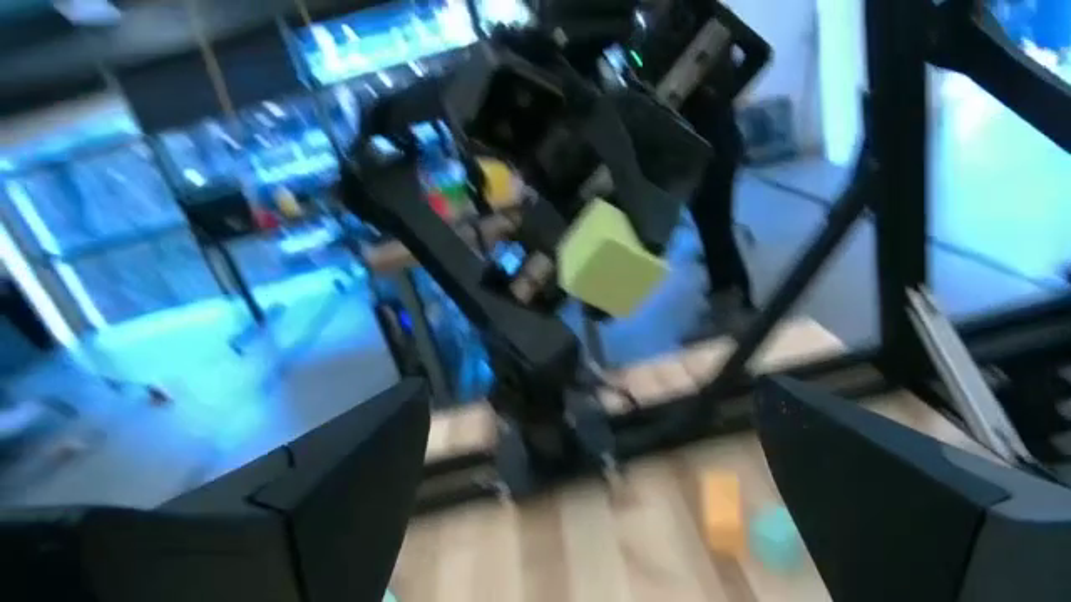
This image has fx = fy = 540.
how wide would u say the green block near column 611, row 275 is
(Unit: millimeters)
40
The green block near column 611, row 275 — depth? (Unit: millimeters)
209
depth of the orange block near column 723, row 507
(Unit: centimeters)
42.7
